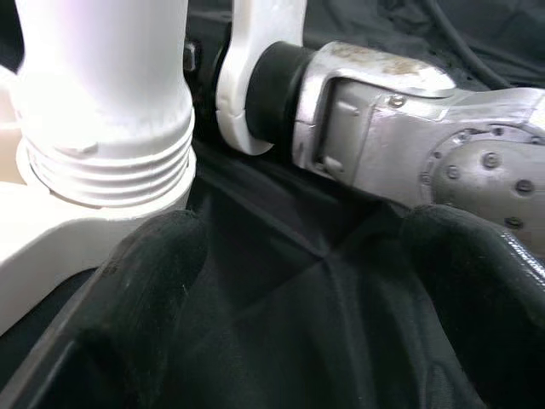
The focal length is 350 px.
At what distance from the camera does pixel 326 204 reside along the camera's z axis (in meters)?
0.18

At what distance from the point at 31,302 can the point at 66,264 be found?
0.046ft

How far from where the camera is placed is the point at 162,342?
6.8cm

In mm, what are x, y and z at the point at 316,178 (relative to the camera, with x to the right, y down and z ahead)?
(20, -13, 180)

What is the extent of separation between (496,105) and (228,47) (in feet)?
0.34

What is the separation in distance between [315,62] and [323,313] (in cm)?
10.3

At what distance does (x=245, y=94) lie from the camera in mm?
148

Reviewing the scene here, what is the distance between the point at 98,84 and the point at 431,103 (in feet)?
0.36

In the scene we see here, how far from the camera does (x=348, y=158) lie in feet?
0.48

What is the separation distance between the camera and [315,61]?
142mm

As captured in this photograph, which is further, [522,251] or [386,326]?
[386,326]

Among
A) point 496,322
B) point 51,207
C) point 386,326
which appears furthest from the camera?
point 386,326

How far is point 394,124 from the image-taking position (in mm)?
131

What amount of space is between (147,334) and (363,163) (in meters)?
0.11

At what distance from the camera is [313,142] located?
0.496 feet

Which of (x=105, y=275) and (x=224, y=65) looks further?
(x=224, y=65)

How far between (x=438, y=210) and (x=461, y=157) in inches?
1.72

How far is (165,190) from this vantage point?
114 mm

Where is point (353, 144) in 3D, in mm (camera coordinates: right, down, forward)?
(31, -25, 142)

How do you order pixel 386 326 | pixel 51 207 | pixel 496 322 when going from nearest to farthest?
pixel 496 322, pixel 51 207, pixel 386 326

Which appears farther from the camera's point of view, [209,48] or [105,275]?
[209,48]

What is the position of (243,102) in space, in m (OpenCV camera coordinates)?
(-0.015, -0.044, 0.150)

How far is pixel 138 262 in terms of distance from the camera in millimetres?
67
